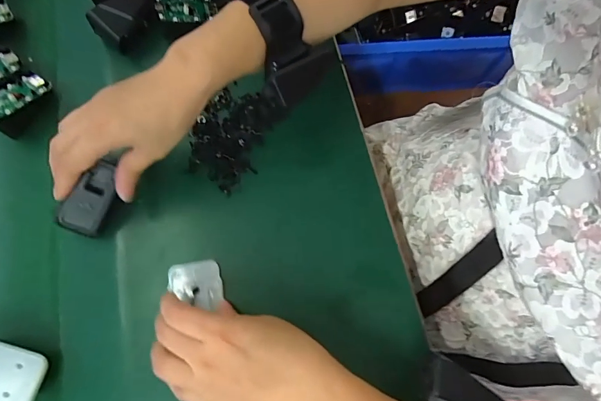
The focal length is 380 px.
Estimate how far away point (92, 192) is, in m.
0.320
